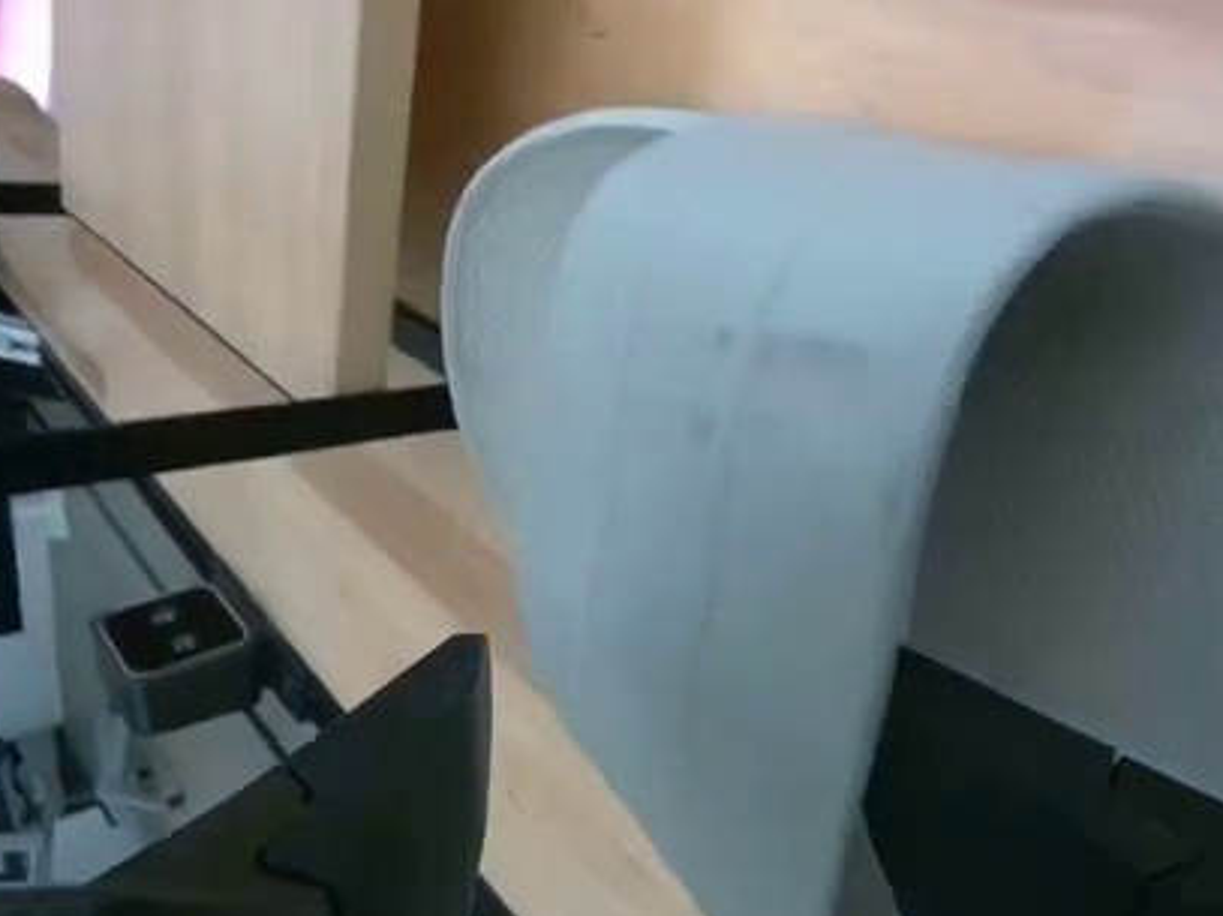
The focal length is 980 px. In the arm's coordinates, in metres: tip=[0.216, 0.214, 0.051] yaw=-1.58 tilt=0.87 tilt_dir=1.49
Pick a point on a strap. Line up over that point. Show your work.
Strap: at (728, 424)
Spot straight below the gripper: (693, 670)
Gap right in the picture ≈ 0.004 m
Gap up in the picture ≈ 0.028 m
Picture right, in the arm's axes = (cos(yaw), sin(yaw)) = (cos(-1.58), sin(-1.58)) = (-0.009, -1.000)
Picture up, in the arm's axes = (-sin(yaw), cos(yaw)) = (1.000, -0.009)
Move = gap right × picture right + gap up × picture up = 0.004 × (-0.009, -1.000) + 0.028 × (1.000, -0.009) = (0.028, -0.004) m
New position = tip + move = (0.216, 0.214) + (0.028, -0.004) = (0.244, 0.210) m
Length of the move = √(0.028² + (-0.004)²) = 0.028 m
Lined up to begin with (within 0.02 m)? 0.028 ≥ 0.02, so no
